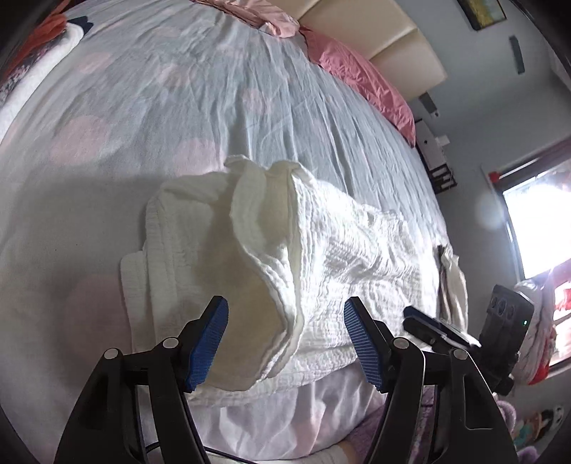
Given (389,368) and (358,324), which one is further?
(358,324)

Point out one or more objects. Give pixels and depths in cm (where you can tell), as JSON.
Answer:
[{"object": "bed", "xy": [178, 106], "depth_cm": 21.6}, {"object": "white textured cloth", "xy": [321, 257]}]

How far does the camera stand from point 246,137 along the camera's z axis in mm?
268

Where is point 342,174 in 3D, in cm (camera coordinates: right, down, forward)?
(10.4, -12.2, 38.3)

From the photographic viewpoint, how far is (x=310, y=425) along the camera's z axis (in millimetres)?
190

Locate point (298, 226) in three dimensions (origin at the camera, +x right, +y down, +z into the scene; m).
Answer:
(0.009, -0.009, 0.144)

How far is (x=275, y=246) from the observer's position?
140 millimetres

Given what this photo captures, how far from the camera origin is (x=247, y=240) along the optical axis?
0.13 metres

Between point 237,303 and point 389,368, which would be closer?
point 389,368

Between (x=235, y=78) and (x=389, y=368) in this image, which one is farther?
(x=235, y=78)

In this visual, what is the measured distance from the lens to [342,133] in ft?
1.48

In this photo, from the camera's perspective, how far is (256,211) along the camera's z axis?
146 mm

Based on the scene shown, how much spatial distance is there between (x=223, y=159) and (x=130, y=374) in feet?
0.76

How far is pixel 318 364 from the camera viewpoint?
19.7 cm

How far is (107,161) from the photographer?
0.15 m

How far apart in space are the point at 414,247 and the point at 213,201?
405 millimetres

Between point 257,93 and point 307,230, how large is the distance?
0.998ft

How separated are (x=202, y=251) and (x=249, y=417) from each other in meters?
0.17
